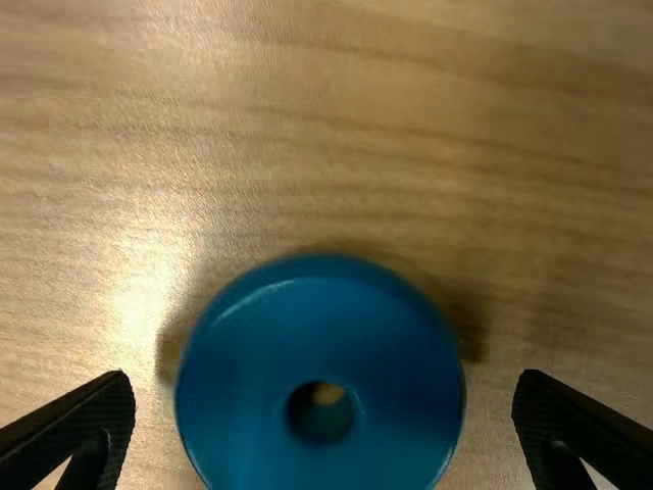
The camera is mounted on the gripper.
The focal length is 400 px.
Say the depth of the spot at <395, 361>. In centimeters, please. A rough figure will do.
Close to 8 cm.
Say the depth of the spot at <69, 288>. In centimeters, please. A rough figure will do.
Close to 10 cm.
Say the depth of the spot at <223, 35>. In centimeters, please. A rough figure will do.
Close to 9 cm.
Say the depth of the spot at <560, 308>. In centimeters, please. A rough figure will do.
Close to 10 cm.
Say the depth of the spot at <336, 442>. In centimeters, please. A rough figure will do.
Close to 9 cm.
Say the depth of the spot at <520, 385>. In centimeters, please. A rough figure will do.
Close to 9 cm.
